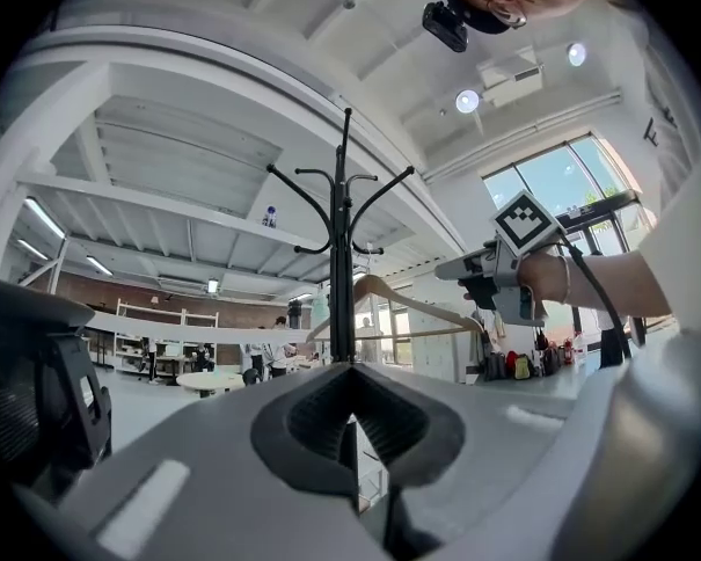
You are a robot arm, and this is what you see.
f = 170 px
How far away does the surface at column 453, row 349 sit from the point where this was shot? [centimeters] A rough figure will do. about 311 cm
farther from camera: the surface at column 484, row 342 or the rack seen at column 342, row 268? the surface at column 484, row 342
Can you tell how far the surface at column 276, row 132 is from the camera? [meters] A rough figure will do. about 0.86 m
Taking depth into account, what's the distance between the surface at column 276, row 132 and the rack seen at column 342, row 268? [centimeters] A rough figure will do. about 114 cm
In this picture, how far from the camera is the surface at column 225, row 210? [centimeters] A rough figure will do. about 177 cm
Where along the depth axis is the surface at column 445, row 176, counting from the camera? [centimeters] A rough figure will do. about 350 cm
